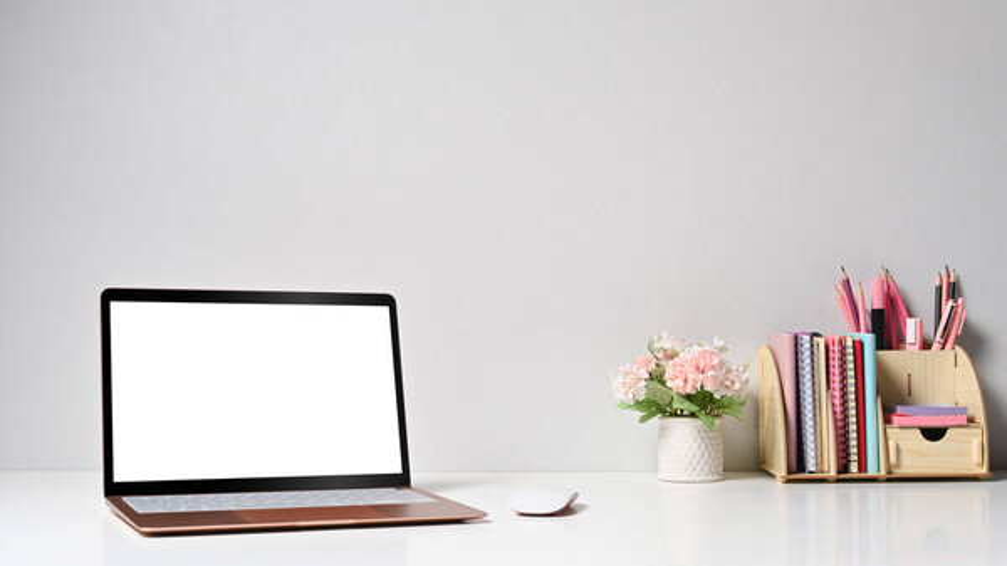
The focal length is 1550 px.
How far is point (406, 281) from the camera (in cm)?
178.6
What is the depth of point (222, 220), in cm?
178.1
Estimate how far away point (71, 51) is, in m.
1.787
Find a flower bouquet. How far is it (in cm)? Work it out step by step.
Pixel: (685, 402)
Edge pixels: (667, 333), (704, 481)
Span in pixels = √((704 - 667)² + (481 - 333)²) = 153 px
Actual span ≈ 16.6 cm
Distance from the camera = focal length × actual span / span in pixels = 1550 × 16.6 / 153 = 168.2 cm
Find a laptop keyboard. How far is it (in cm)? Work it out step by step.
Pixel: (274, 501)
Edge pixels: (130, 504), (428, 497)
Span in pixels = √((428 - 130)² + (504 - 497)²) = 298 px
Actual span ≈ 29.1 cm
Distance from the camera = focal length × actual span / span in pixels = 1550 × 29.1 / 298 = 151.4 cm
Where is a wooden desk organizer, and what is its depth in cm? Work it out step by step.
Pixel: (893, 440)
Edge pixels: (759, 422), (984, 417)
Span in pixels = √((984 - 759)² + (422 - 417)²) = 225 px
Actual span ≈ 25.1 cm
Distance from the camera = focal length × actual span / span in pixels = 1550 × 25.1 / 225 = 172.9 cm
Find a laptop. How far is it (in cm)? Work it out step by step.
Pixel: (255, 414)
Edge pixels: (104, 383), (484, 514)
Span in pixels = √((484 - 104)² + (514 - 383)²) = 402 px
Actual span ≈ 40.8 cm
Distance from the camera = focal length × actual span / span in pixels = 1550 × 40.8 / 402 = 157.3 cm
